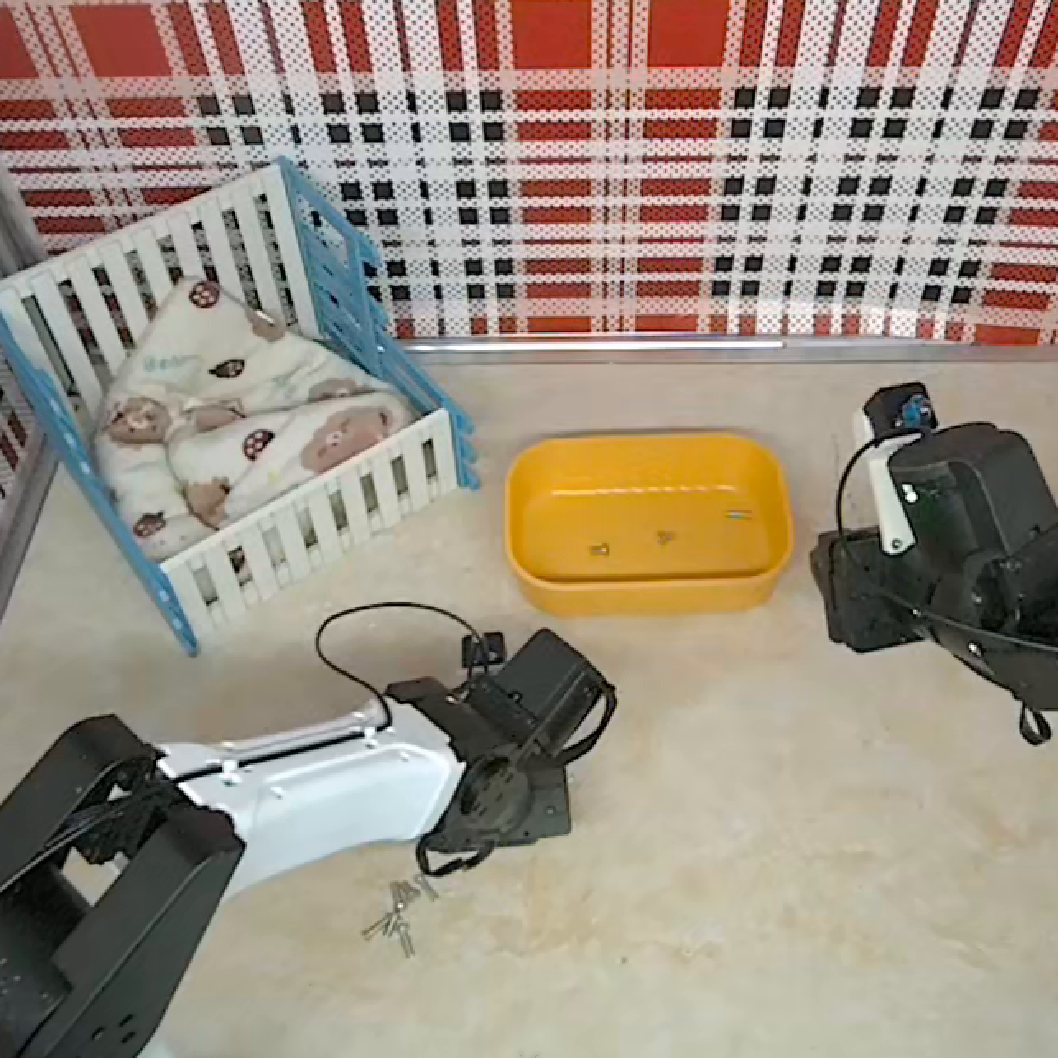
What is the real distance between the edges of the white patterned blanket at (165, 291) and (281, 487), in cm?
21.6
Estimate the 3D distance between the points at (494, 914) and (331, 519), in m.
0.36
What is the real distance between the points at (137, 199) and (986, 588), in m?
0.90
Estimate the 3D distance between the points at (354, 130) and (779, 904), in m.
0.75
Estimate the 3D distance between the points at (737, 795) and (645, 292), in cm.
55.2
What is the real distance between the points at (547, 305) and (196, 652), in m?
0.50
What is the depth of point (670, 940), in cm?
86.3
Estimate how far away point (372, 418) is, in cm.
105.4
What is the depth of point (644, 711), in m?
0.98
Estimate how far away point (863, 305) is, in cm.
127.0
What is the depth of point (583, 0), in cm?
99.3
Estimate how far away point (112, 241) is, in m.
1.04
